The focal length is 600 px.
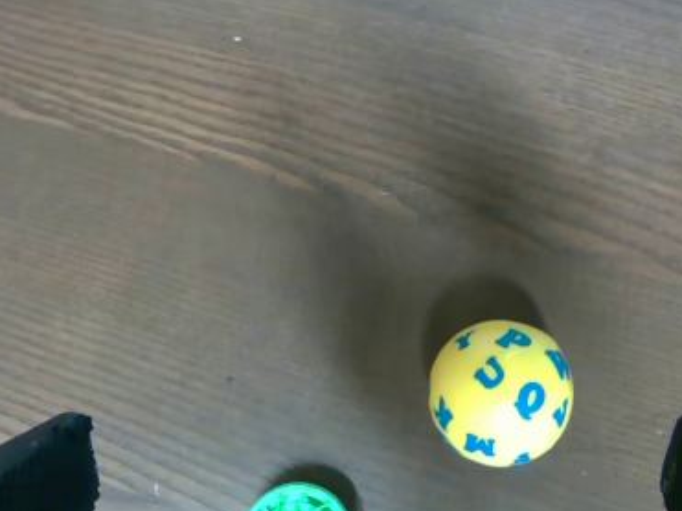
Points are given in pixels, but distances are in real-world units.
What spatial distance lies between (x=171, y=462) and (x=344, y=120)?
217 mm

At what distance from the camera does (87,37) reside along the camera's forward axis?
404 mm

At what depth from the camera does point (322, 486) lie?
29.9 centimetres

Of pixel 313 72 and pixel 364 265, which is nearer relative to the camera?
pixel 364 265

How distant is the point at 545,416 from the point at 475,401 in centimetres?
3.0

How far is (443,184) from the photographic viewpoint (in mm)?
352

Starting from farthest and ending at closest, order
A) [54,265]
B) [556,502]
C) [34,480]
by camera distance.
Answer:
1. [54,265]
2. [556,502]
3. [34,480]

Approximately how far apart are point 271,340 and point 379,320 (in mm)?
59

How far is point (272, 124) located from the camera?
37.2 centimetres

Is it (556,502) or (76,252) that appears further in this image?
(76,252)

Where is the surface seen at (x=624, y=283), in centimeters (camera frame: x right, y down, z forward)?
(15.8, 1.6, 32.6)

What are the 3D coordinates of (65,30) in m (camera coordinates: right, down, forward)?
(-0.186, -0.152, 0.406)

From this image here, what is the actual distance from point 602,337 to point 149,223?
262 millimetres

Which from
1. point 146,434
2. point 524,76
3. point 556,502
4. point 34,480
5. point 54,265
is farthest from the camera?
point 524,76

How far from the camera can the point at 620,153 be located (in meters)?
0.35

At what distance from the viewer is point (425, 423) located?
30.6cm

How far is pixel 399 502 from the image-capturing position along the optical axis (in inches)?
11.57

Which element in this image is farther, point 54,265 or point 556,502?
point 54,265

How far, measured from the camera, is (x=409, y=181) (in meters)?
0.35

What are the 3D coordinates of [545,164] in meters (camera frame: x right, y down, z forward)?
(0.124, -0.055, 0.353)

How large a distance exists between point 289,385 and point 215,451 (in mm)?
49

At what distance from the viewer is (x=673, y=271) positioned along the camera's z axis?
32.7cm
